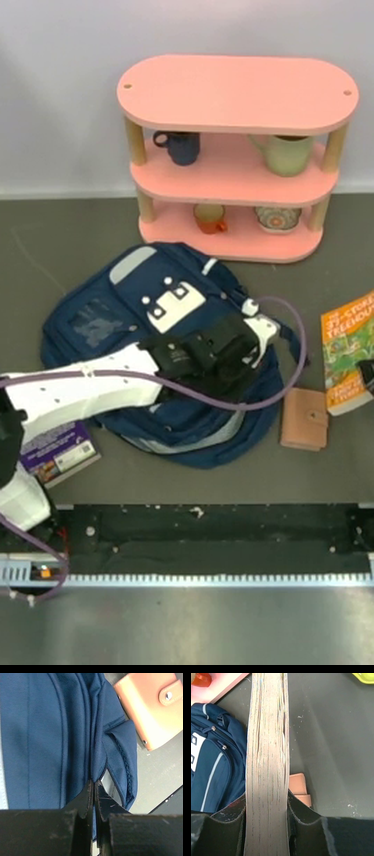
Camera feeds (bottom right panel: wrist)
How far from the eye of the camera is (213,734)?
383mm

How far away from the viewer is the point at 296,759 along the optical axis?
32.0 centimetres

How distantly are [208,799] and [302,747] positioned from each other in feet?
0.86

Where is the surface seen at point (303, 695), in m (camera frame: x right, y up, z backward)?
(0.044, 0.144, -0.316)

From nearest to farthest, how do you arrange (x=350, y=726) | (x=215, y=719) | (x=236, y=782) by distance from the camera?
(x=350, y=726), (x=236, y=782), (x=215, y=719)

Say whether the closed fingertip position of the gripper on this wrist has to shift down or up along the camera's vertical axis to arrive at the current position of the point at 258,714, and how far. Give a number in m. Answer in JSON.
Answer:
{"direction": "up", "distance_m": 0.055}

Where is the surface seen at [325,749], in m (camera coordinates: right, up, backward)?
(0.081, 0.029, -0.287)

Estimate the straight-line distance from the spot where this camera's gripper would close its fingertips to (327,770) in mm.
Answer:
166

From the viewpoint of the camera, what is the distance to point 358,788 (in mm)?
255

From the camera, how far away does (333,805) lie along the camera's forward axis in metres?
0.28

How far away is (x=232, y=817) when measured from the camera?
69mm

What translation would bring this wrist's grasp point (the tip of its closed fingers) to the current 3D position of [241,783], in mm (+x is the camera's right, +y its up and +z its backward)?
(-77, -20, -172)

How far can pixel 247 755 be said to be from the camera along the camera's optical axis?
0.298 ft

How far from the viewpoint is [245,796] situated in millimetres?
103

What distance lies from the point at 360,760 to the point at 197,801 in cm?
40.7

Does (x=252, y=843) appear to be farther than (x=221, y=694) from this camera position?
No

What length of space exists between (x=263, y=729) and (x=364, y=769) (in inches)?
8.48

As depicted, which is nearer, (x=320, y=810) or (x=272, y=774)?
(x=272, y=774)

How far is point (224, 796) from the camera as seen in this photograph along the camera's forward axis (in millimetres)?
327

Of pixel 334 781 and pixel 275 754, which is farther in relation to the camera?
pixel 334 781

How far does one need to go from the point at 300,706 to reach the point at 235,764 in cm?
18.9

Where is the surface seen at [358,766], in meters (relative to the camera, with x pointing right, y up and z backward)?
(0.127, -0.004, -0.256)

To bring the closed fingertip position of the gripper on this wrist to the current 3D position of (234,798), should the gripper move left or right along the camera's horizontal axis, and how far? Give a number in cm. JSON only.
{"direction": "left", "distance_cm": 9.3}

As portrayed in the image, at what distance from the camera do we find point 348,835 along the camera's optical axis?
0.03m

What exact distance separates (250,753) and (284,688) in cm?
5.5

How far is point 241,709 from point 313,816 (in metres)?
0.41

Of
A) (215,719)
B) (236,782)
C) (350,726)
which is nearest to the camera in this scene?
(350,726)
